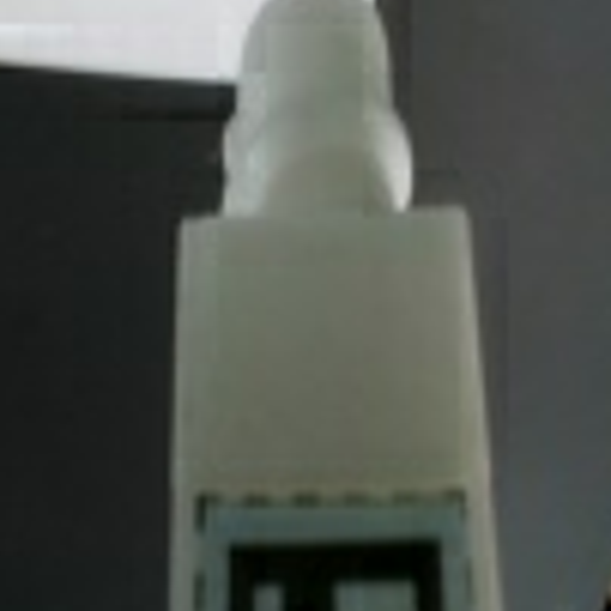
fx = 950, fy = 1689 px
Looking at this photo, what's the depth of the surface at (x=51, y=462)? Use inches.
About 12.7 inches.
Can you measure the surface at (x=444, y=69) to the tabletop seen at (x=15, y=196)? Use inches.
Around 4.8 inches, point to point.
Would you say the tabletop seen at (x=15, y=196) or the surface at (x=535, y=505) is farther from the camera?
The surface at (x=535, y=505) lies farther out.
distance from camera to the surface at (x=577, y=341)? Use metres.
0.326 metres or so.
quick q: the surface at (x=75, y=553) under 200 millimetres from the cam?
No
